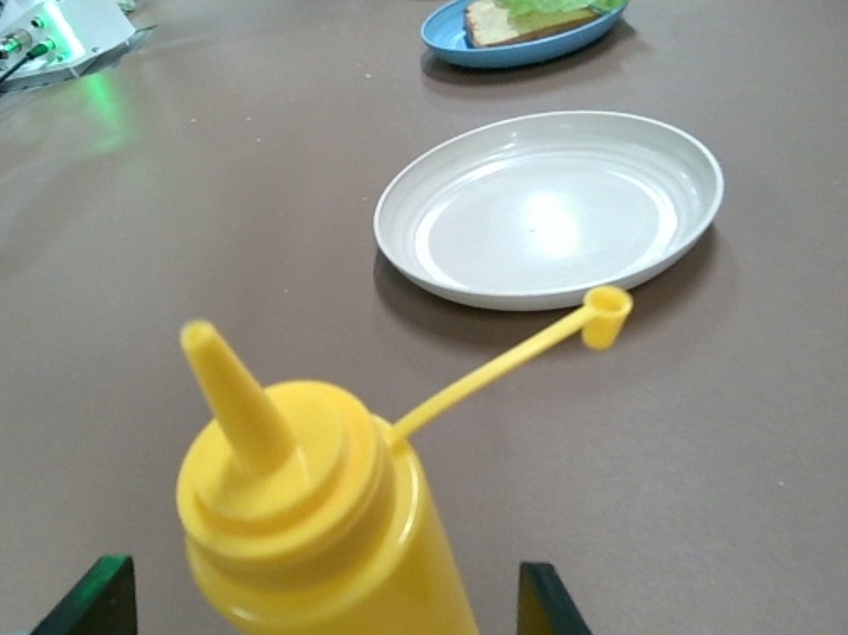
**Question:** Please report the distance between the fingertips and the yellow squeeze bottle.
**Answer:** The gap is 2.6 inches.

